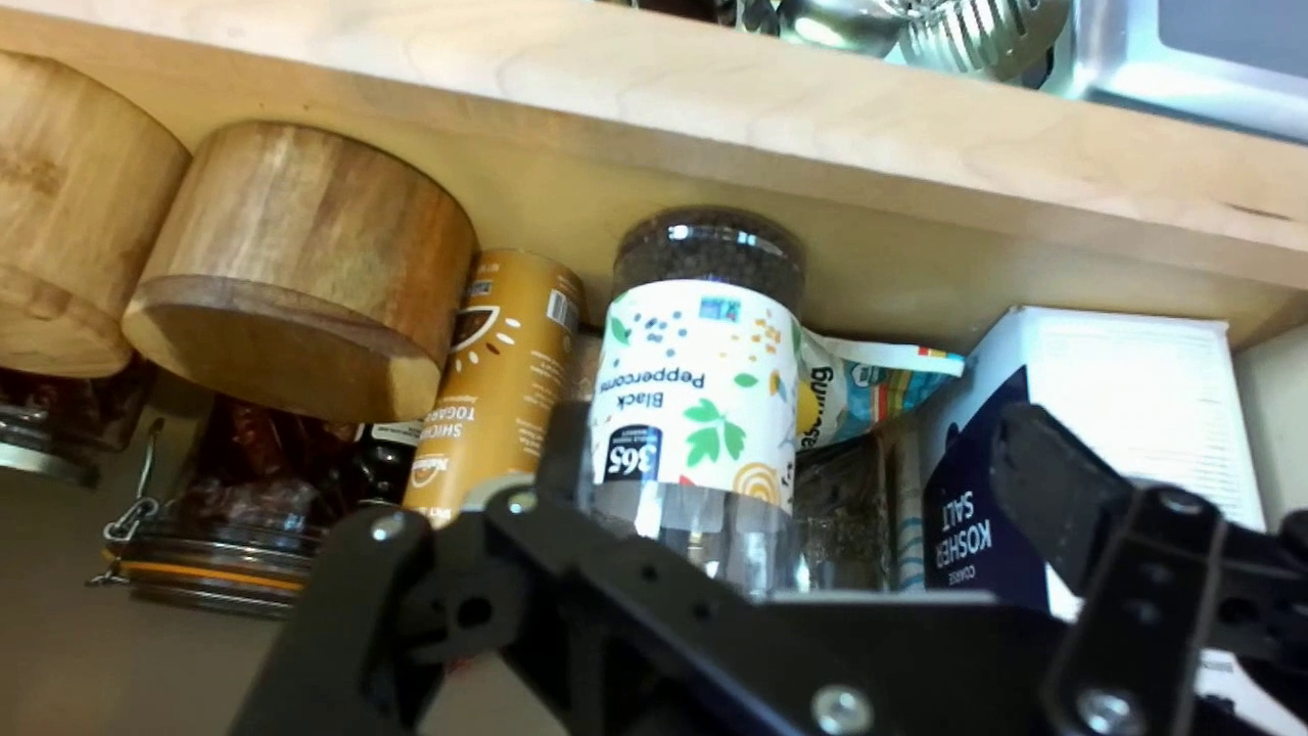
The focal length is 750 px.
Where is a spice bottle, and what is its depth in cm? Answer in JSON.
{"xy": [692, 407], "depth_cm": 21.3}
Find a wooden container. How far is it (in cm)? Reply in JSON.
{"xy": [292, 308], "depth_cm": 20.7}
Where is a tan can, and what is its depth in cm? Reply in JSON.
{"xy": [524, 303], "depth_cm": 27.5}
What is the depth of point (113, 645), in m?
0.391
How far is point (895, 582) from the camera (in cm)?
39.5
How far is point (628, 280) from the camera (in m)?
0.243
